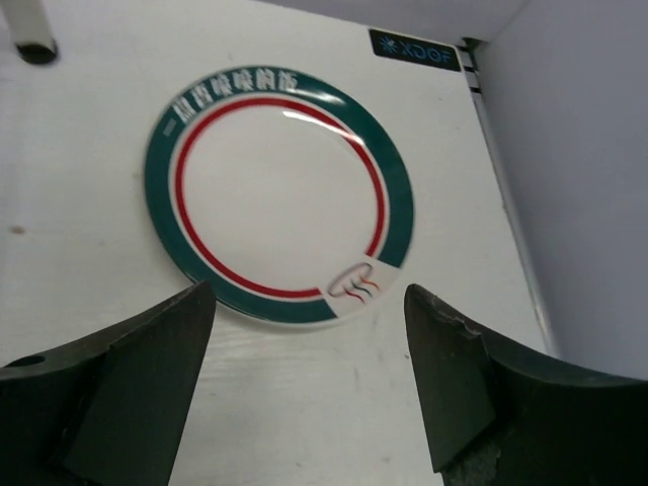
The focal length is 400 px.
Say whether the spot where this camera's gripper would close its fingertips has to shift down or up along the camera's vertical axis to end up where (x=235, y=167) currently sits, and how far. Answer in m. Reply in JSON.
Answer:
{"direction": "up", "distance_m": 0.076}

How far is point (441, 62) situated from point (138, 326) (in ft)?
1.404

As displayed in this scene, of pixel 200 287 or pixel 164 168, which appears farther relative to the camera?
pixel 164 168

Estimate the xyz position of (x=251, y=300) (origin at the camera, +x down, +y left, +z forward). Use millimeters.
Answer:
(33, 47, 257)

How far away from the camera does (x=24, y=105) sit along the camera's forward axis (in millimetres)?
249

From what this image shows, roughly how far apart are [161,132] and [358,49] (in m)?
0.216

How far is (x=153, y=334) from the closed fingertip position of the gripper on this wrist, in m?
0.063

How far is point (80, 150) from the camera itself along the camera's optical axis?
0.254 metres

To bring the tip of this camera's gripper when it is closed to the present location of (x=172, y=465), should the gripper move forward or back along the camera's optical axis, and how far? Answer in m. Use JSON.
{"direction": "back", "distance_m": 0.039}

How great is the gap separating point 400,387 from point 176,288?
170 millimetres

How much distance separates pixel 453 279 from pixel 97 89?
12.01 inches

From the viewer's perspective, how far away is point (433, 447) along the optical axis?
0.359 ft

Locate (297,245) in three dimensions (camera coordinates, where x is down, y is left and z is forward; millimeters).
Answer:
(-3, 20, 291)

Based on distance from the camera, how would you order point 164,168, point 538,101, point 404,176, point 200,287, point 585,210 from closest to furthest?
point 200,287
point 164,168
point 404,176
point 585,210
point 538,101

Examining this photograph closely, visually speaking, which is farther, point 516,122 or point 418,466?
point 516,122

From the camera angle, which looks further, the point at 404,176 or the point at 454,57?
the point at 454,57

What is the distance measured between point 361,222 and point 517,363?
246 millimetres

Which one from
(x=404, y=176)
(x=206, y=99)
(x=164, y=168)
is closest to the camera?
(x=164, y=168)

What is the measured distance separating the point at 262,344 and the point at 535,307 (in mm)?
258

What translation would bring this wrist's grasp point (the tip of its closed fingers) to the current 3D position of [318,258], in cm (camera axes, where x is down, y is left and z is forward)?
(-0.9, -0.2, 14.4)

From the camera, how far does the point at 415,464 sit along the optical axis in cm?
27.2

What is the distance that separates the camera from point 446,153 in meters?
0.380

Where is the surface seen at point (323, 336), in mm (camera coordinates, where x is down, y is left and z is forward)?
(61, 1, 277)

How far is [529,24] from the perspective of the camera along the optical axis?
0.418 m

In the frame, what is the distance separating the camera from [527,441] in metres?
0.061

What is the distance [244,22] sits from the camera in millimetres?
338

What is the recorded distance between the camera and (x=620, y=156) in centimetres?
33.8
